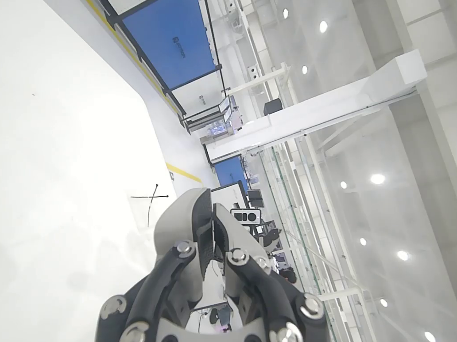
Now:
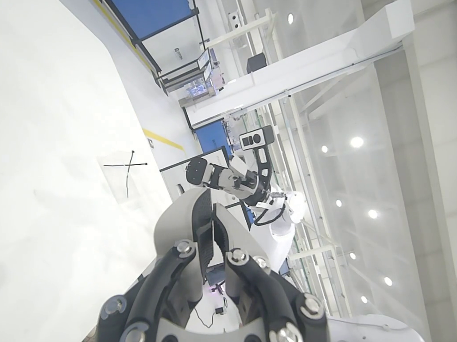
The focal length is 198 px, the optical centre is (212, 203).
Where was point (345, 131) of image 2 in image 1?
[365, 167]
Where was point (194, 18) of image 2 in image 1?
[217, 72]
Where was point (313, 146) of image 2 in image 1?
[331, 182]
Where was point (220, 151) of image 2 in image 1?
[236, 185]
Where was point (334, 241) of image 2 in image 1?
[360, 284]
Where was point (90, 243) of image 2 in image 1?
[110, 268]
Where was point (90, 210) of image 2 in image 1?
[114, 237]
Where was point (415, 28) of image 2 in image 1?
[428, 75]
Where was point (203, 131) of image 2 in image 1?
[221, 166]
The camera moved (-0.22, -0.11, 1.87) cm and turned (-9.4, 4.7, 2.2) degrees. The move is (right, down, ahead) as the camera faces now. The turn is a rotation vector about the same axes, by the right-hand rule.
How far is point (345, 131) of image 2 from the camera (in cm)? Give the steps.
Same point in image 1: (365, 167)
Lens distortion: small
With the camera's turn undone = (365, 167) rotated by (9.4, -4.7, -2.2) degrees = (345, 130)
Disparity in y = 130 - 131 = -1 px, too small to triangulate
Depth by eye ≈ 356.4 cm
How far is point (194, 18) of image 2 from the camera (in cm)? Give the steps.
Same point in image 1: (217, 72)
Lens distortion: small
With the camera's turn undone = (217, 72) rotated by (9.4, -4.7, -2.2) degrees = (194, 19)
Disparity in y = 19 - 18 = 1 px, too small to triangulate
Depth by eye ≈ 249.3 cm
